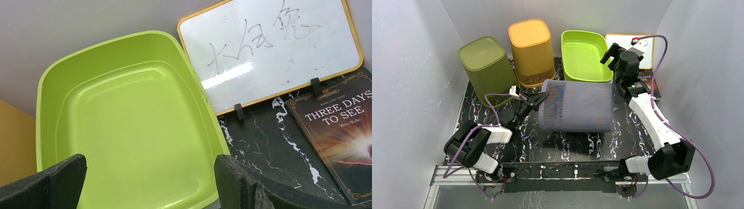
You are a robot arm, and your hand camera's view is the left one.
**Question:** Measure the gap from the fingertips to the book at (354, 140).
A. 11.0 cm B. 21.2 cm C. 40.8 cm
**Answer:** C

